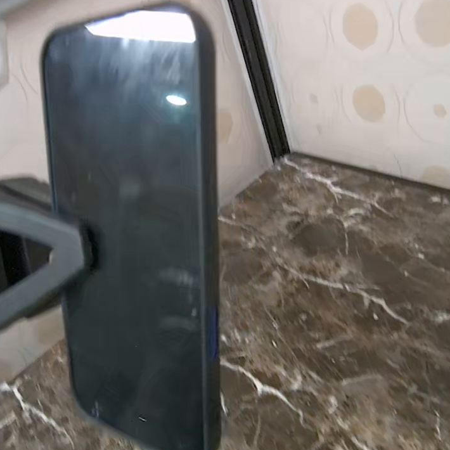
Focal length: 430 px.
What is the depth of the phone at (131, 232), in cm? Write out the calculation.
Physical size ≈ 14.7 cm
Edge pixels: (127, 9), (135, 442)
Size in the image = sqrt((135 - 127)^2 + (442 - 9)^2) = 433 px
Distance from the camera = focal length * physical size / size in the image = 430 * 14.7 / 433 = 14.6 cm
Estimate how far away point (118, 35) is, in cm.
13.8
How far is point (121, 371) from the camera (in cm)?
16.5
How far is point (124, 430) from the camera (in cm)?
17.1
